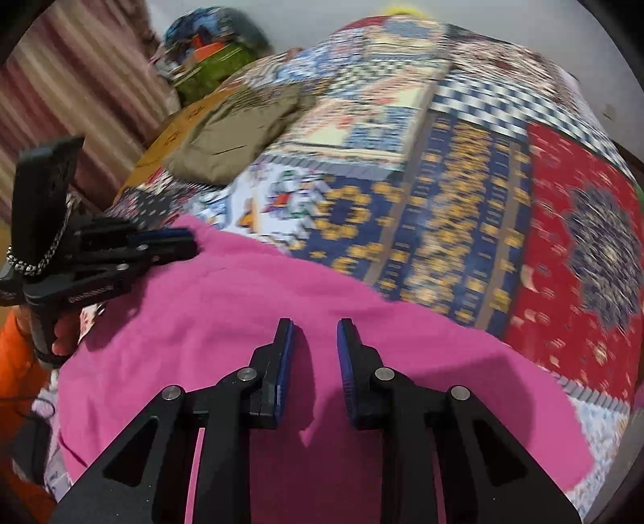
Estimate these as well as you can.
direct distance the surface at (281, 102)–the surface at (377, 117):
22 cm
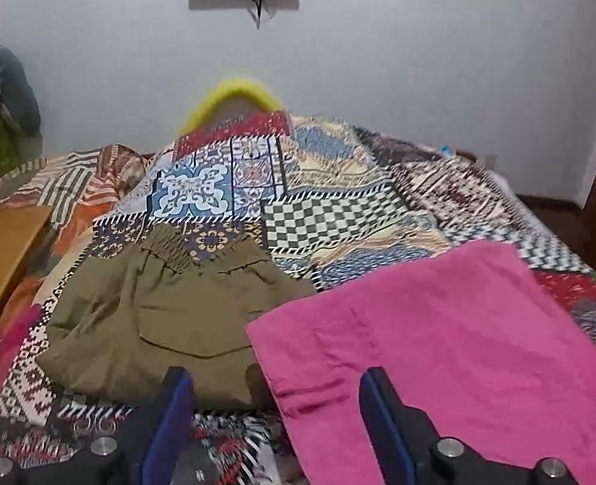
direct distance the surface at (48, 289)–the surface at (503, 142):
201 cm
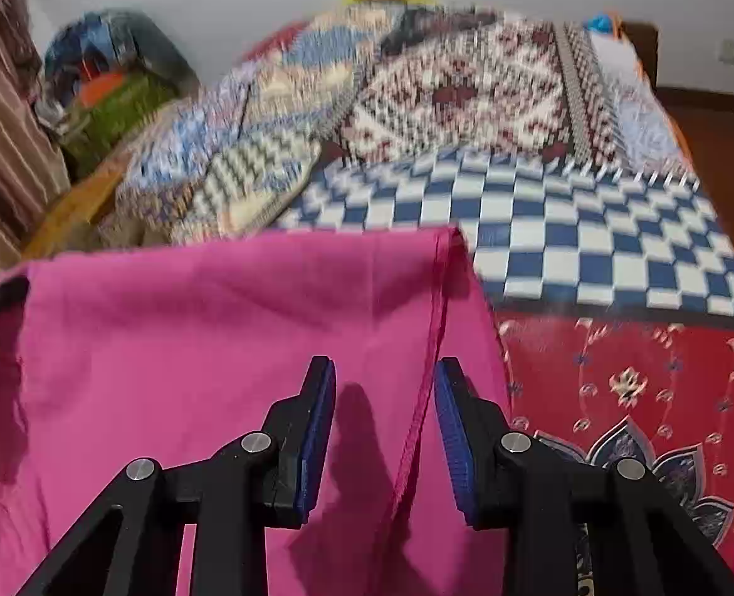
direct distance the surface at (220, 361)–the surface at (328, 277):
6 cm
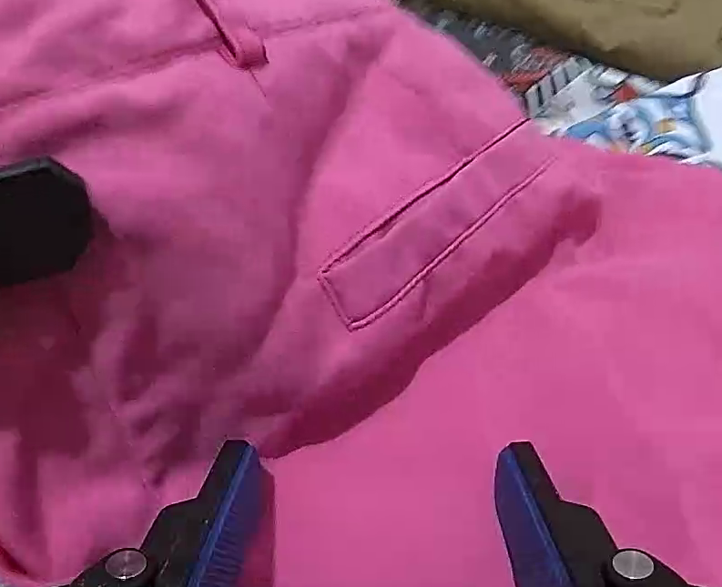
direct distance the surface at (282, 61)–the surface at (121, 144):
4 cm
